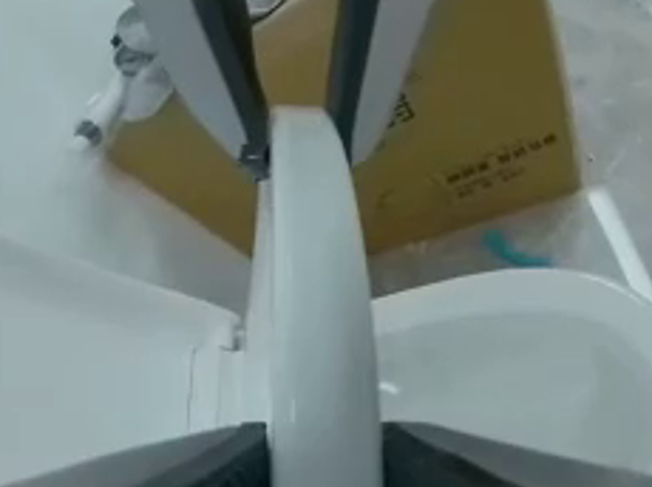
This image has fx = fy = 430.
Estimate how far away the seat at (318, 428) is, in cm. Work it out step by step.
Actual span ~ 2.4 cm
Endpoints: (266, 429), (377, 427)
Apparent span = sqrt((377 - 266)**2 + (429 - 427)**2) = 111 px
Distance = focal length * actual span / apparent span = 430 * 2.4 / 111 = 9.3 cm
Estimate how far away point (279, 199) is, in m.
0.117
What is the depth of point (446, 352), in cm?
48.4
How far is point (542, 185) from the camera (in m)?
0.808
